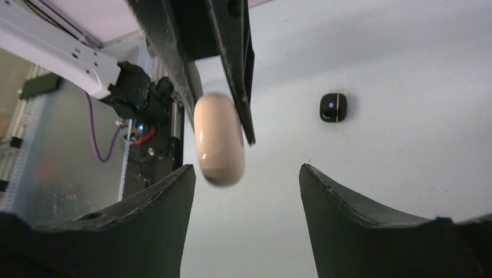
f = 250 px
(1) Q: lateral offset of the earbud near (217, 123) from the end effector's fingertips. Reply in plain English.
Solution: With respect to the gripper tips, the lateral displacement of the earbud near (217, 123) is 1.5cm left.
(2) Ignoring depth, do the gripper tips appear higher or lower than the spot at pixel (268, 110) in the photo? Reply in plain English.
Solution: The gripper tips are lower in the photo.
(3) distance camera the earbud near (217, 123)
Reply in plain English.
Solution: The scene depth at the earbud near (217, 123) is 12.6cm.
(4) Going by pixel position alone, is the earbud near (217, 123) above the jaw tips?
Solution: Yes.
